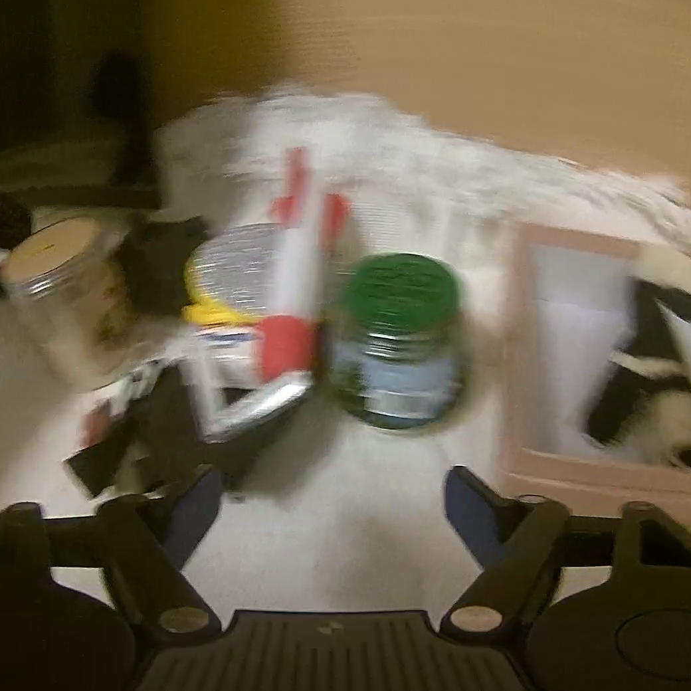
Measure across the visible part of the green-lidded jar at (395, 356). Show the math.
Physical span ≈ 9.3 cm
Edge pixels: (395, 253), (395, 430)
Span in the image = 430 - 253 = 177 px
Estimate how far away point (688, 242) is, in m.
0.313
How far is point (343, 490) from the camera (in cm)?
24.5
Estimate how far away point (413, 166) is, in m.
0.351
